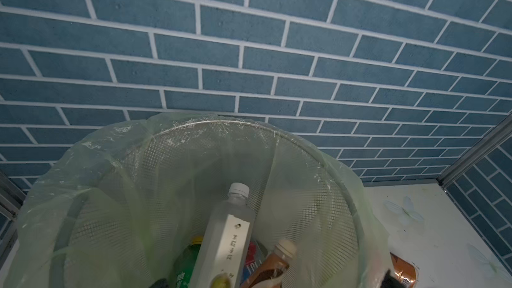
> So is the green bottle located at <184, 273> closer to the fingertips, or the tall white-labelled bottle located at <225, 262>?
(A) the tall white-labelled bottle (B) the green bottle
A
